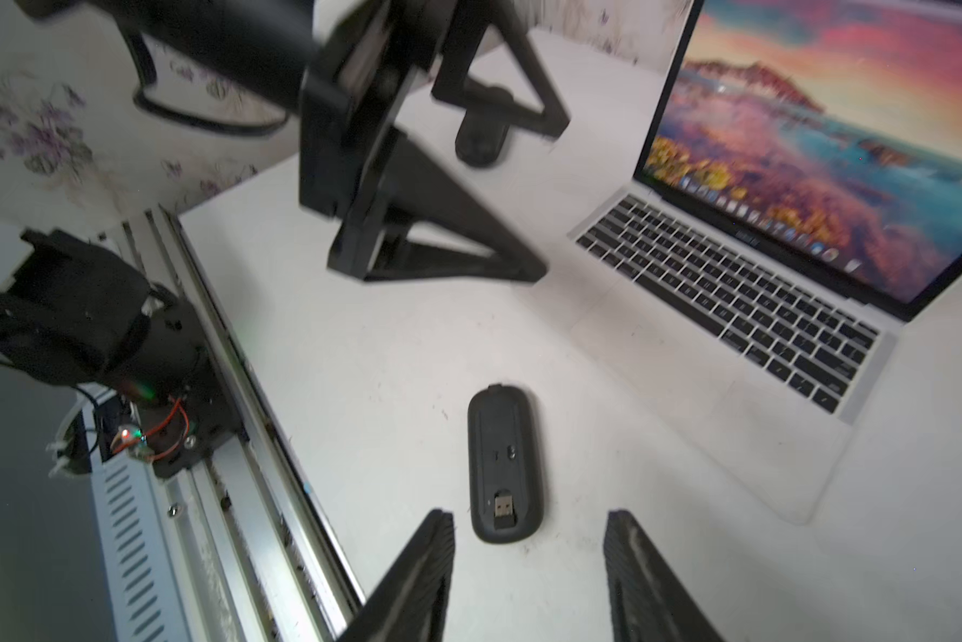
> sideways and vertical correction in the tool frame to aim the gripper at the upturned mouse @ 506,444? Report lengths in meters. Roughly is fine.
left by 0.01 and down by 0.12
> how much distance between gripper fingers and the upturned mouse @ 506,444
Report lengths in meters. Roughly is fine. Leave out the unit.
0.19
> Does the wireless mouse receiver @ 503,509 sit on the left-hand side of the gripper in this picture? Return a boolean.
true
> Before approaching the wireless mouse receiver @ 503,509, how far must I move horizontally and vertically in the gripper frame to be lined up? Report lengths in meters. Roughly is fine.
left by 0.01 and down by 0.14
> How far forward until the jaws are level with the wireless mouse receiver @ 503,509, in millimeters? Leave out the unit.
114
